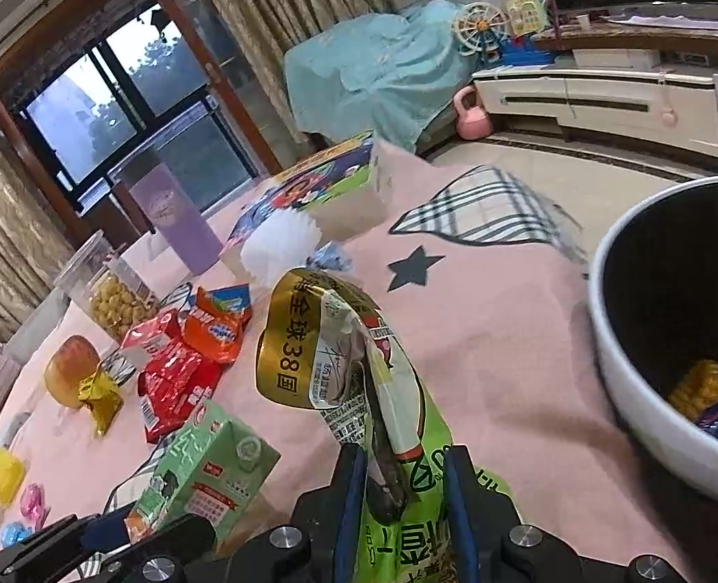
- What distance is the bin located at (653,425) from the camera at?
(A) 0.112 metres
(B) 0.032 metres
(C) 0.209 metres
(D) 0.060 metres
- A
- What distance is the limp green wrapper located at (405,425) from the camera at?
(A) 0.222 metres
(B) 0.106 metres
- B
- What distance is the spot at (598,117) from the camera at?
(A) 1.213 metres
(B) 2.610 metres
(C) 1.779 metres
- A
- What distance is the spot at (179,103) from the camera at?
(A) 1.835 metres
(B) 12.362 metres
(C) 6.545 metres
(D) 3.466 metres
- D
- What distance is the spot at (559,160) from the camera at?
(A) 0.131 metres
(B) 1.377 metres
(C) 0.287 metres
(D) 0.629 metres
- B
- What distance is the spot at (311,230) from the camera at?
(A) 1.097 metres
(B) 0.196 metres
(C) 0.618 metres
(D) 0.348 metres
- D
- Does the gap between the lens and the spot at (688,243) exceed 0.11 metres?
(A) Yes
(B) No
- A
